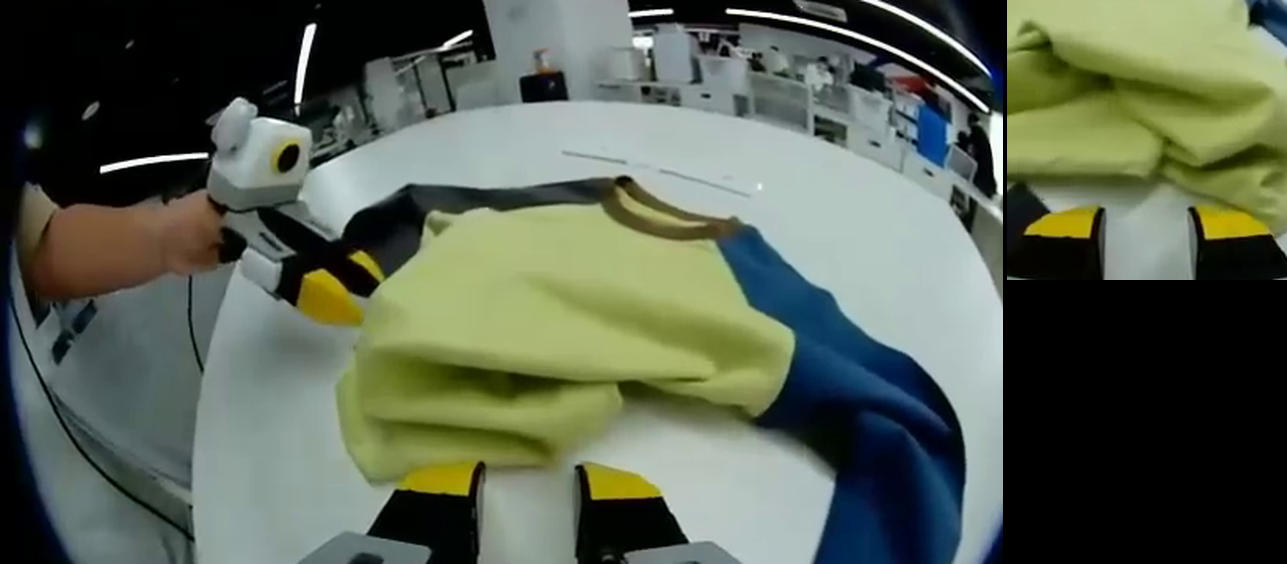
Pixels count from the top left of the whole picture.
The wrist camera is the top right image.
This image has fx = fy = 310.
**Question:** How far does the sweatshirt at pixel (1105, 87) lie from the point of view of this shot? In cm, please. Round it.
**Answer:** 15 cm

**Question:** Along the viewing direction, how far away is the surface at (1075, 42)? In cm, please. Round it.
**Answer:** 13 cm

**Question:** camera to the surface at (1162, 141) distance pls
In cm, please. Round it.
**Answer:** 14 cm

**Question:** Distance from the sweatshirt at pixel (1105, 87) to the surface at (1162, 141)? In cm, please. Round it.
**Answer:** 4 cm

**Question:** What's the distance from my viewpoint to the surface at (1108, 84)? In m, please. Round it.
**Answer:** 0.15 m

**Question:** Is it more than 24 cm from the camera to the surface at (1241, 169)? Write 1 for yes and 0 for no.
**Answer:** 0

